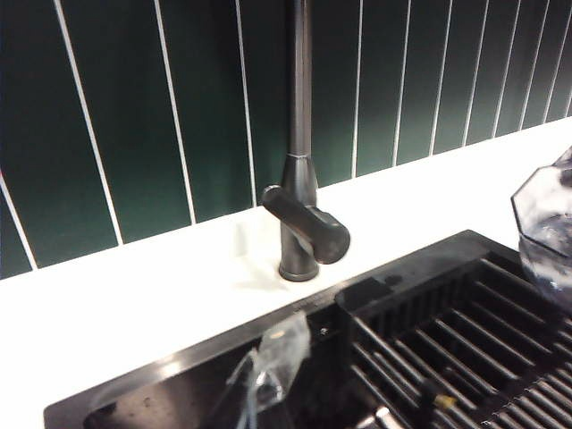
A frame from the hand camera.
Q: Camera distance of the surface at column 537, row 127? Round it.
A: roughly 76 centimetres
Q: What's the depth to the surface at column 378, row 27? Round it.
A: roughly 49 centimetres
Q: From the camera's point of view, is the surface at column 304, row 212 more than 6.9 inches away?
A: yes
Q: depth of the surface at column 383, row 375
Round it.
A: roughly 39 centimetres
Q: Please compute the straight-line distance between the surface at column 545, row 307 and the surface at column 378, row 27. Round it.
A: roughly 37 centimetres
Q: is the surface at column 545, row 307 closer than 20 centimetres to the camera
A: no
